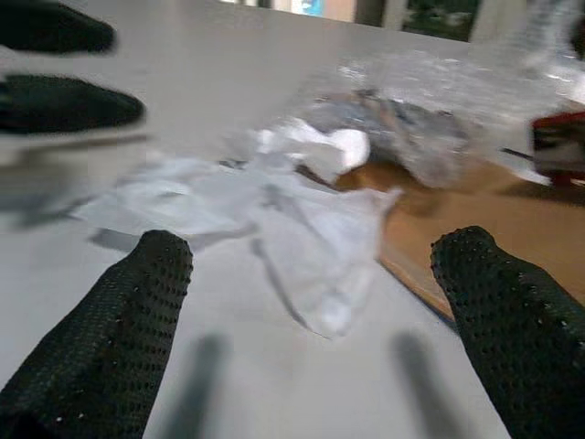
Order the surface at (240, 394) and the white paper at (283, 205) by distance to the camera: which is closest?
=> the surface at (240, 394)
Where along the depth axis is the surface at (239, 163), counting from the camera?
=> 24.2 cm
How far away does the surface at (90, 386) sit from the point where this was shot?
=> 5.6 cm
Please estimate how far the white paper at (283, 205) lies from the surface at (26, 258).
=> 12.2 cm
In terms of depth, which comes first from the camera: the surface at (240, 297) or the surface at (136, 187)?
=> the surface at (240, 297)
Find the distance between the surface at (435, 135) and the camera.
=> 20.9 cm
